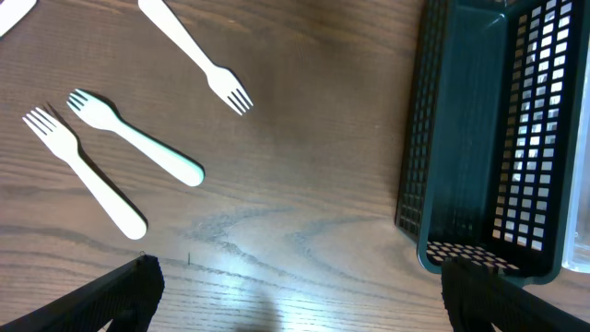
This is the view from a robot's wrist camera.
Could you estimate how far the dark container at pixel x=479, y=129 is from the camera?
Approx. 0.337 m.

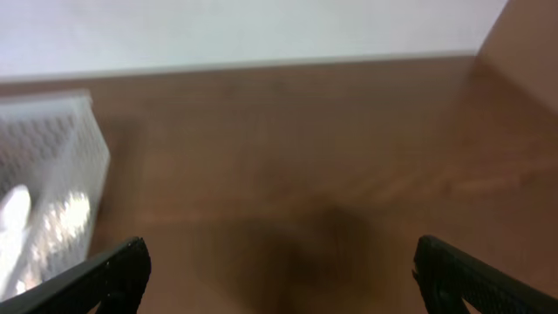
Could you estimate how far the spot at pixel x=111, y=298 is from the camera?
Approx. 0.083 m.

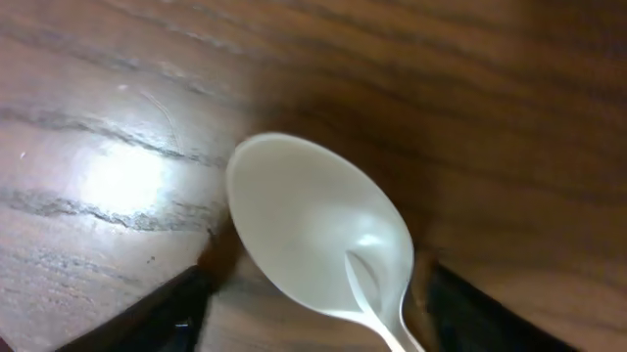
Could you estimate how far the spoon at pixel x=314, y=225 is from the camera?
Approx. 0.081 m.

